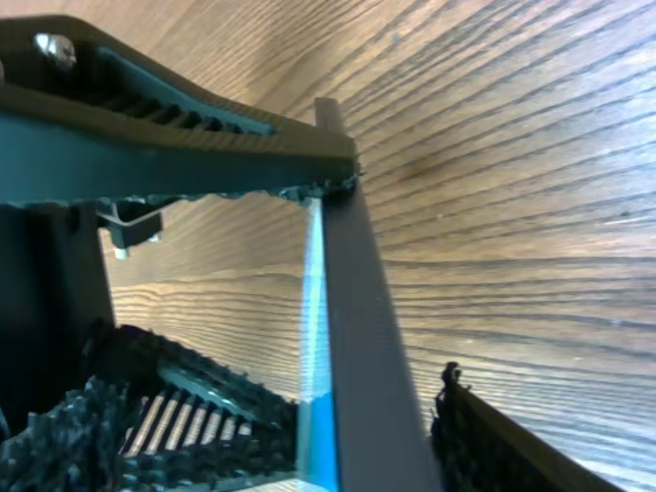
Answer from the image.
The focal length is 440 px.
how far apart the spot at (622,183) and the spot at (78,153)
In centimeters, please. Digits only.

16.8

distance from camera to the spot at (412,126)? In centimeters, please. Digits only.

21.3

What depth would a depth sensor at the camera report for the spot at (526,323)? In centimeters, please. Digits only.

18.5

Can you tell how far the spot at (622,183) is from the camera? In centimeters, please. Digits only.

16.0

